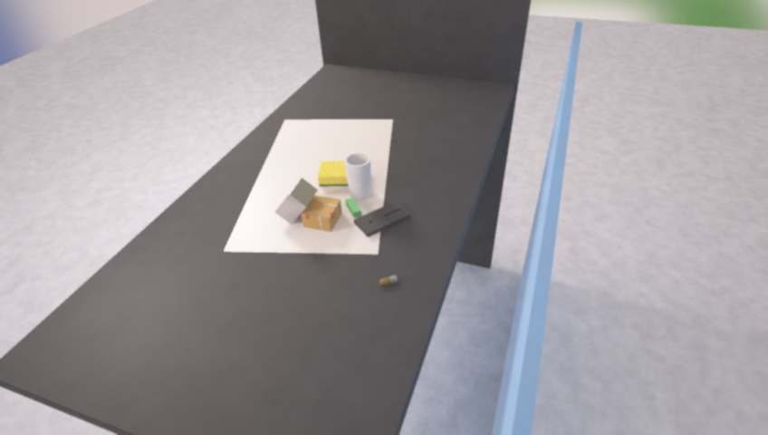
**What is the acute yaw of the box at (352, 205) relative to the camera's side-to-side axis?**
around 67°

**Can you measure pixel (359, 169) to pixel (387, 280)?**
around 29.4 cm

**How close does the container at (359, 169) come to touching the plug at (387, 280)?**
around 27.3 cm

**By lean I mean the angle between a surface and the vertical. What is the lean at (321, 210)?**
around 90°

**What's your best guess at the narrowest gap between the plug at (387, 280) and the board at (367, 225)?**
around 13.7 cm

